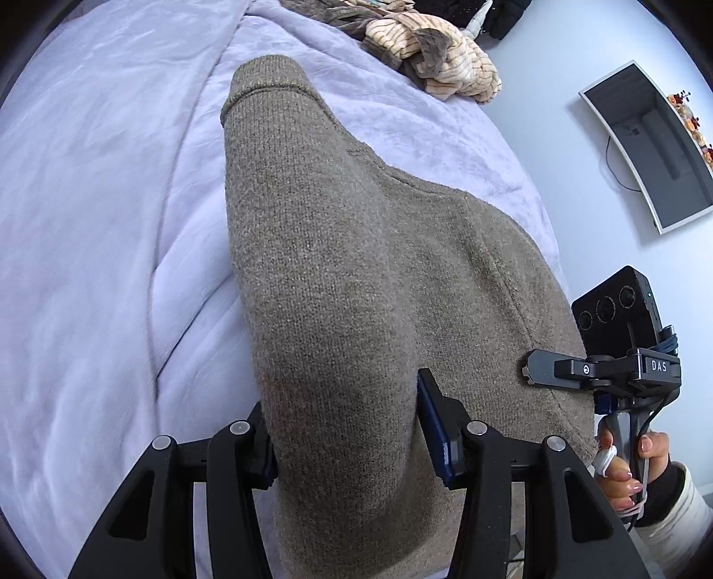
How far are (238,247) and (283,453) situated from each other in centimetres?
6.4

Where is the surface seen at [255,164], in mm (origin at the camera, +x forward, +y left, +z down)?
(79, 34, -46)

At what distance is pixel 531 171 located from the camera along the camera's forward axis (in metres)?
0.990

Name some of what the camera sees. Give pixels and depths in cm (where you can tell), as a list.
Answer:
- pale lilac blanket (89, 223)
- taupe knit sweater (339, 276): 7.9 cm
- wall screen (651, 143)

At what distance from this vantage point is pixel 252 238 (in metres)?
0.077

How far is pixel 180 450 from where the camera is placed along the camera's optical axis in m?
0.063

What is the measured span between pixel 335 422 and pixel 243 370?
0.139 metres

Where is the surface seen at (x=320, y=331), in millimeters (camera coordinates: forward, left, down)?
(73, 10, 8)

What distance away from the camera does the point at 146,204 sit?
17.3cm

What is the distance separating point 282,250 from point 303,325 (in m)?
0.022

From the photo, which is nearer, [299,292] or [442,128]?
[299,292]

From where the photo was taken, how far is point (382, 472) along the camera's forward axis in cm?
7.5

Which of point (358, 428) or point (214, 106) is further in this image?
point (214, 106)

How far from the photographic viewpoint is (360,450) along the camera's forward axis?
0.238ft

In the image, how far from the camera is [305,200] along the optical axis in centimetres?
8.1

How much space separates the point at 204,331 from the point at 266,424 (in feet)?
0.442

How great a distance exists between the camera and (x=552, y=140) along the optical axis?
2.739 feet

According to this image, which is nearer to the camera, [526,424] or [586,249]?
[526,424]
